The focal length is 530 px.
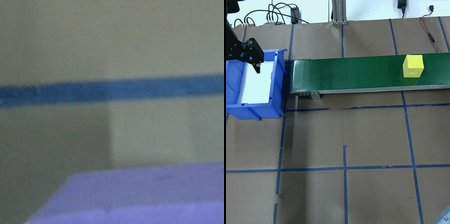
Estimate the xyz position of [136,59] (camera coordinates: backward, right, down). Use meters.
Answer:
(-0.242, 0.011, -0.024)

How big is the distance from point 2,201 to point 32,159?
2.4 cm

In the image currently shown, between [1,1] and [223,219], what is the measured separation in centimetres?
15.5

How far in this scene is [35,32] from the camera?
23.9cm

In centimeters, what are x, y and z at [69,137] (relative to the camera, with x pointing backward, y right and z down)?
(-24.4, -2.0, 1.2)

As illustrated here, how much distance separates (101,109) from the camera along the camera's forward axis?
9.58 inches

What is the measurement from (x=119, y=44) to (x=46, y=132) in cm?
5.2

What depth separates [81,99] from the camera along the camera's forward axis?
24.3cm

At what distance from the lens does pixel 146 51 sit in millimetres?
242

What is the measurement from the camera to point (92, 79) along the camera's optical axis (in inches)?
9.53

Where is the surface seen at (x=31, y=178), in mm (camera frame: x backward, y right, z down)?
(-245, -37, 30)

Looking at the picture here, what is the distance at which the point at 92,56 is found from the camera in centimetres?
24.1

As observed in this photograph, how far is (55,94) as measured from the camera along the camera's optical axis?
0.24 m

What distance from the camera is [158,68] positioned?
0.24 metres

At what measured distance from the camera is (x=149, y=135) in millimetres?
245

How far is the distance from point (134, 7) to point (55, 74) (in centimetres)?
4.8

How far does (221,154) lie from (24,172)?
0.09m
